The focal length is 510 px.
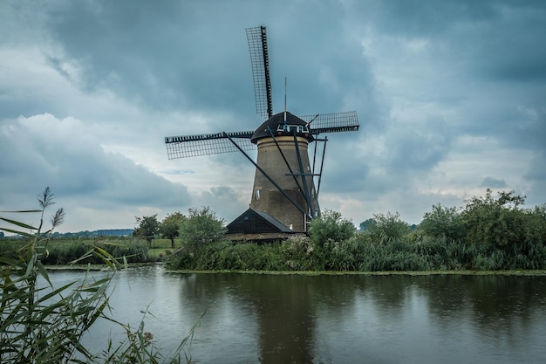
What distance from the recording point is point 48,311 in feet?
16.1

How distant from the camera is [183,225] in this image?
29938mm

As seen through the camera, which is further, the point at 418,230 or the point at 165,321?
the point at 418,230

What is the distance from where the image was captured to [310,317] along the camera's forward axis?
13609mm

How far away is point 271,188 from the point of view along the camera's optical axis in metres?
35.8

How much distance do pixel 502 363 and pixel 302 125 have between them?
2768cm

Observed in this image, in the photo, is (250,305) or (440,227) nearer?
(250,305)

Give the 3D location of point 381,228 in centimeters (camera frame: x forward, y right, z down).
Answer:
(2959, 634, 270)

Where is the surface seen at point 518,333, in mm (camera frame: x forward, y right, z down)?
(11258, 5449, 3368)

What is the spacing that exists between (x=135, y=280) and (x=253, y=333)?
44.0 ft

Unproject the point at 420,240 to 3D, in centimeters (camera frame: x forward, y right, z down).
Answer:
(2914, 849, 336)

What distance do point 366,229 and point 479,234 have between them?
6515 millimetres

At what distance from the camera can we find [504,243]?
25219 mm

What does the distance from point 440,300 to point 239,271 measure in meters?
13.1

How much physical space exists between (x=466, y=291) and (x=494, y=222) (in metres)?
8.79

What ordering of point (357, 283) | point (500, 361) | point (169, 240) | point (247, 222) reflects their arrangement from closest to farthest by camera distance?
point (500, 361) < point (357, 283) < point (247, 222) < point (169, 240)

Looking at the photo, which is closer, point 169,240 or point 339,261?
point 339,261

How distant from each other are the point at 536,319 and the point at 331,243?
14606mm

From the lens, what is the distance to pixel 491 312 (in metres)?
13.8

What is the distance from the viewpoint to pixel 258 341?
11086 mm

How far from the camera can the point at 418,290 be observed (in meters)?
18.6

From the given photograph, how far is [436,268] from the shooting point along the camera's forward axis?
25.8 m

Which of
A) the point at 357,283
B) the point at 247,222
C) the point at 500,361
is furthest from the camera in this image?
the point at 247,222
